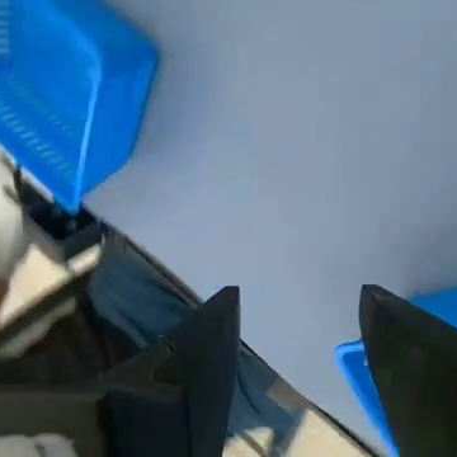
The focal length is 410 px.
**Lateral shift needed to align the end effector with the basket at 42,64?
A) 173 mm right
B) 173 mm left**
B)

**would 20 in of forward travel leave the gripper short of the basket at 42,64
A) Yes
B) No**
B)

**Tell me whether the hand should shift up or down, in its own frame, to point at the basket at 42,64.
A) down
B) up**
B)

